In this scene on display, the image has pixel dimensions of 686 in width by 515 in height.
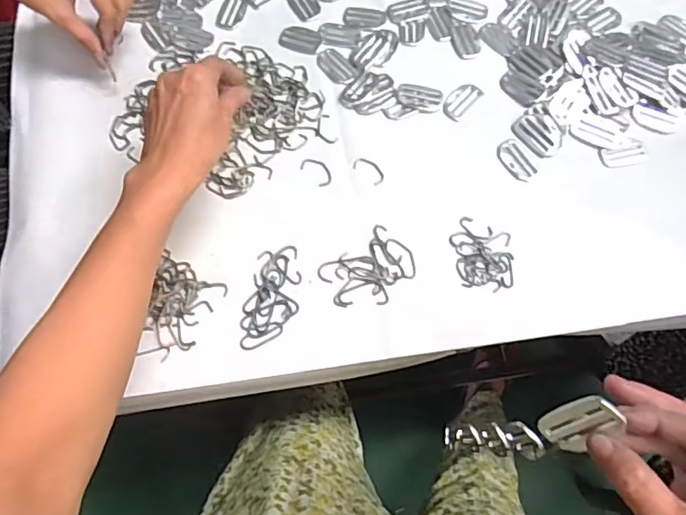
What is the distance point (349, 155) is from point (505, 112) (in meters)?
0.17

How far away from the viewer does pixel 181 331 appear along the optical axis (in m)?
0.47

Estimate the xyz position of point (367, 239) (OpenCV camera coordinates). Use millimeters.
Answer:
(23, -17, 498)

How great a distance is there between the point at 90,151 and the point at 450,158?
35.4cm

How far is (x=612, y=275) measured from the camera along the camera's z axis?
494mm

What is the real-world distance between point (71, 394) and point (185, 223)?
214mm

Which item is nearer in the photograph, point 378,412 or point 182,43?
point 182,43

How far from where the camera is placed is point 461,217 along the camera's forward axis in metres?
0.51

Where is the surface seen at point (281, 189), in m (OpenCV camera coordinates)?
(-0.059, -0.066, 0.518)

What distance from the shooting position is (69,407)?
0.32 metres

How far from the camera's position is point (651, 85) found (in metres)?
0.54

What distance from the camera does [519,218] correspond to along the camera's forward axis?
50.9 cm

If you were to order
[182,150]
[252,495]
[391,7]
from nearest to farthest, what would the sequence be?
[182,150] → [252,495] → [391,7]

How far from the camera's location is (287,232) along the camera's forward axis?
50.2 centimetres

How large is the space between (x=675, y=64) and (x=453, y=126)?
0.785ft

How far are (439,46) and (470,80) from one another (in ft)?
0.18

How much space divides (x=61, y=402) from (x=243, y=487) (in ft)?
0.94

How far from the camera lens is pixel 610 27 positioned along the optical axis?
22.87 inches

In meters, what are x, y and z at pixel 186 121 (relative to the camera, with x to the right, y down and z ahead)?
(-0.115, -0.100, 0.395)

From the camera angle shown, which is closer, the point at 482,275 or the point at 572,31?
the point at 482,275

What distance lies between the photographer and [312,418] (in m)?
0.64

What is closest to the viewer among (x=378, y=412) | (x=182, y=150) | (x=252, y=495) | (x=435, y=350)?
(x=182, y=150)

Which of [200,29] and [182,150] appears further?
[200,29]
